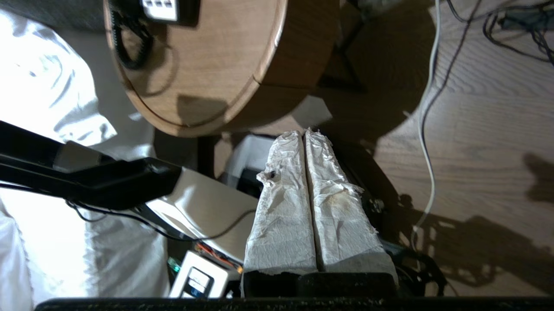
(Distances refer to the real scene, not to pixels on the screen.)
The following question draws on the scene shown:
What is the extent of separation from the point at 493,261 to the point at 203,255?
779 millimetres

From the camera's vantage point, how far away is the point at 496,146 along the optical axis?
0.696 m

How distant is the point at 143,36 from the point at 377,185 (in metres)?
0.769

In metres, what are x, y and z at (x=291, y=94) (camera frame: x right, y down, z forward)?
(0.023, -0.103, 0.433)

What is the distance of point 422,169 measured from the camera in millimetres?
811

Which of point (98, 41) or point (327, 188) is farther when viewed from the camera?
point (98, 41)

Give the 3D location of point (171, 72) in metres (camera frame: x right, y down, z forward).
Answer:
(-0.167, -0.140, 0.440)

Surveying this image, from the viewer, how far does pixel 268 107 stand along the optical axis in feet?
1.371

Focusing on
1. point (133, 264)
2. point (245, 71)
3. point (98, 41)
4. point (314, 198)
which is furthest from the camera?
point (133, 264)

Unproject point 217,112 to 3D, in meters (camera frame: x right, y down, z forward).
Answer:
(-0.084, -0.068, 0.394)

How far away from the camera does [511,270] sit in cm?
73.3

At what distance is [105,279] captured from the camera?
2.977 feet

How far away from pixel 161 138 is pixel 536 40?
3.658ft

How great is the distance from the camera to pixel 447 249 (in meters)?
0.818

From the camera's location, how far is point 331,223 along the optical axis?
0.261ft

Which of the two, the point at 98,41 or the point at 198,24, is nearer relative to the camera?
the point at 198,24

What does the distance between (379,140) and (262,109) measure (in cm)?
57.3

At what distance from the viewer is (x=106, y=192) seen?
34.4 cm

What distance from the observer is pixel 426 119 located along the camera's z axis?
0.776 meters

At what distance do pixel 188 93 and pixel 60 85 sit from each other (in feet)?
1.751

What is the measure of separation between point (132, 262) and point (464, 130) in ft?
3.708

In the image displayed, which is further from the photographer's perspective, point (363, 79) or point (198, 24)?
point (363, 79)

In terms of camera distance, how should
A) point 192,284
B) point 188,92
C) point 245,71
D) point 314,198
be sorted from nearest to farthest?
point 314,198 → point 245,71 → point 188,92 → point 192,284
